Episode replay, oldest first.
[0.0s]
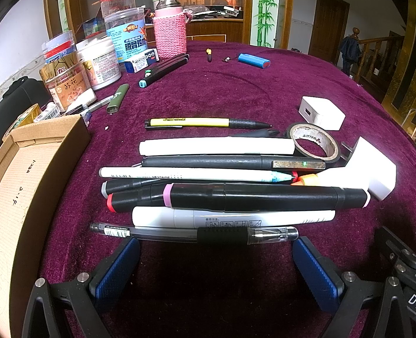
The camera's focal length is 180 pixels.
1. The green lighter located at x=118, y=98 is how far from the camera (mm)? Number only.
241
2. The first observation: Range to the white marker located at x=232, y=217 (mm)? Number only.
105
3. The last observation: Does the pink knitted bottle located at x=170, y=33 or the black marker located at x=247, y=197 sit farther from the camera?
pink knitted bottle
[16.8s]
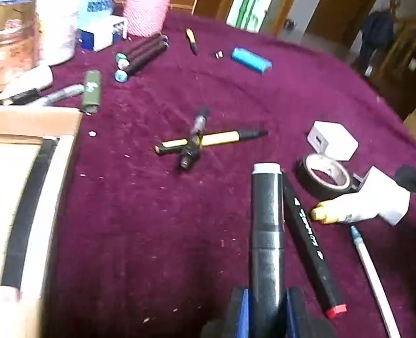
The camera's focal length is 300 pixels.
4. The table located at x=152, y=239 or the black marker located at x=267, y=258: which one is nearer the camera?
black marker
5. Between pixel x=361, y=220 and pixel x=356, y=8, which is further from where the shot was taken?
pixel x=356, y=8
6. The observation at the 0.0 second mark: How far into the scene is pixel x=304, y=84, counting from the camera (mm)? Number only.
284
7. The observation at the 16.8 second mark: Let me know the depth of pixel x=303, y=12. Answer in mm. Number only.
4188
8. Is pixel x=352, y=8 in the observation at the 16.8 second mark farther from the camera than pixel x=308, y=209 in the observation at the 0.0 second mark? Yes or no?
yes
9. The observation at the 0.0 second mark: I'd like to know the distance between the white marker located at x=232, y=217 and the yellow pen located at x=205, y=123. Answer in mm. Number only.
114
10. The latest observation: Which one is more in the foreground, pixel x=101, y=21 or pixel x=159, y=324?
pixel x=159, y=324
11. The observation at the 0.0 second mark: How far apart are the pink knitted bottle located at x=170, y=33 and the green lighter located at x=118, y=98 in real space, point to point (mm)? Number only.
244
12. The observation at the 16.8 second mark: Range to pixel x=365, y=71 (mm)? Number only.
2994
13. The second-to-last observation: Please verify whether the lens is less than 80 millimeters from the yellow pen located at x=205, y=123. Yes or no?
no
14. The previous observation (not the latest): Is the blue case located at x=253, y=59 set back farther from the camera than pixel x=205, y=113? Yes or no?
yes
